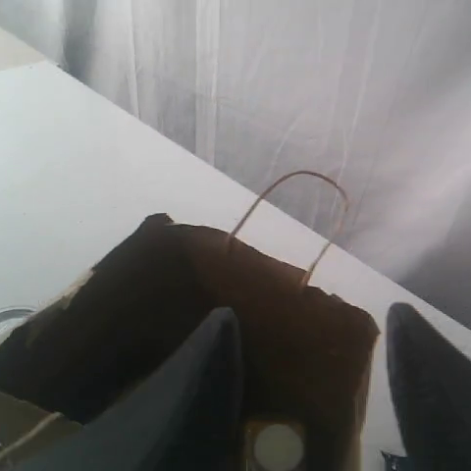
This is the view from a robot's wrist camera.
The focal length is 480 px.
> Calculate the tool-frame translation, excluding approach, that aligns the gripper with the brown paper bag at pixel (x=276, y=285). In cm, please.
Move the gripper 2.0 cm to the left and 10.1 cm down.
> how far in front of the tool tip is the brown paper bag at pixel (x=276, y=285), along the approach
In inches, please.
Looks like 8.6 in.
